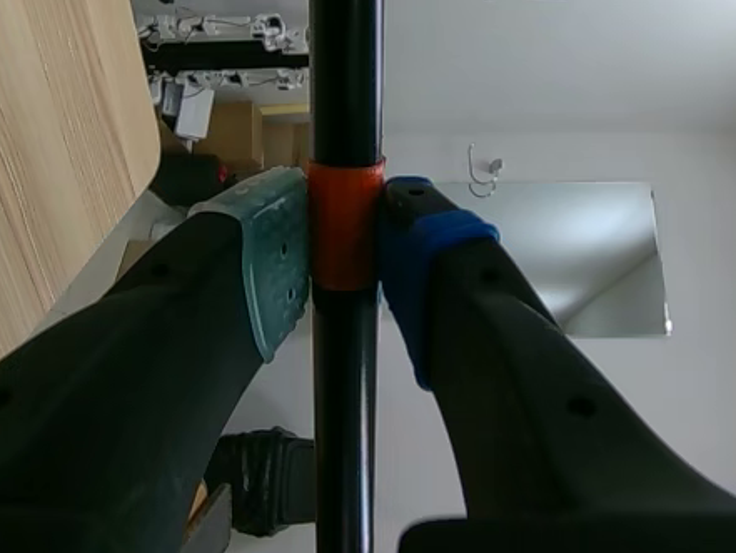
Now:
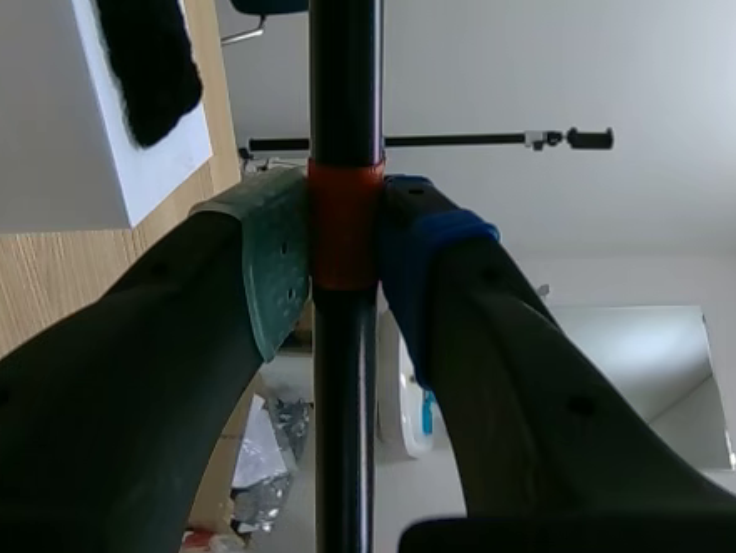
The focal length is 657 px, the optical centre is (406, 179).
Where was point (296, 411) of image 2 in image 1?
hidden
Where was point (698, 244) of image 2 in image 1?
[651, 122]
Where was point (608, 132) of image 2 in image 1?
out of view
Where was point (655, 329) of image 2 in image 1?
[603, 206]
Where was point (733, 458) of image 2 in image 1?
[669, 325]
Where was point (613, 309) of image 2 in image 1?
[563, 186]
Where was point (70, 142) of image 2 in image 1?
out of view
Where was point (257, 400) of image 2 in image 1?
hidden
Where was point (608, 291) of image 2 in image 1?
[559, 168]
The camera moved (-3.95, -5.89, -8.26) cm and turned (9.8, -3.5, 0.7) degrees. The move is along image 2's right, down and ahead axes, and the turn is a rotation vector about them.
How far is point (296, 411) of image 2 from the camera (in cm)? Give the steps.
Same point in image 1: hidden, so can't triangulate
Estimated depth ≈ 239.6 cm
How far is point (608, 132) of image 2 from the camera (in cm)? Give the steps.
Same point in image 1: out of view, so can't triangulate
Estimated depth ≈ 115.4 cm
